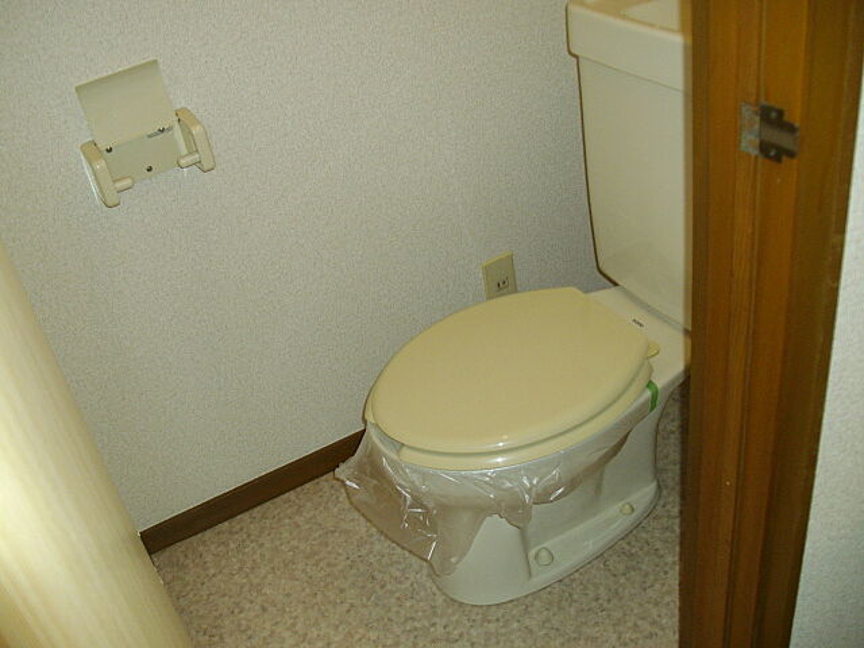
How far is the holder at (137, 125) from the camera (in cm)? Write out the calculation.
Edges: (76, 86), (120, 203)
Physical span: about 18.2 cm
Apparent span = sqrt((120 - 76)^2 + (203 - 86)^2) = 125 px
Focal length: about 900 px
Depth = focal length * physical span / apparent span = 900 * 18.2 / 125 = 131.0 cm
